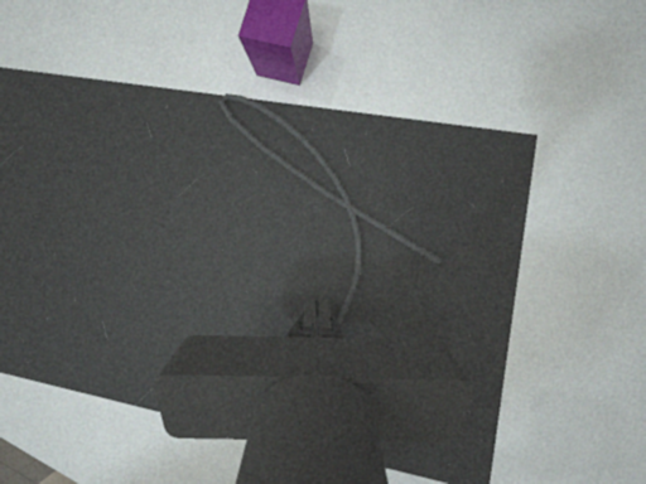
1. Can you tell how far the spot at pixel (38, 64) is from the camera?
approximately 22.1 cm
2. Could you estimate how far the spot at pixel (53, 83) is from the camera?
approximately 21.8 cm
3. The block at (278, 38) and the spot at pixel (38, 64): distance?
approximately 22.7 cm
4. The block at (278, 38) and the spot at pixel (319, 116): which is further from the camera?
the spot at pixel (319, 116)
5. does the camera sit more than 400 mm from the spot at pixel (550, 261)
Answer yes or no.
no
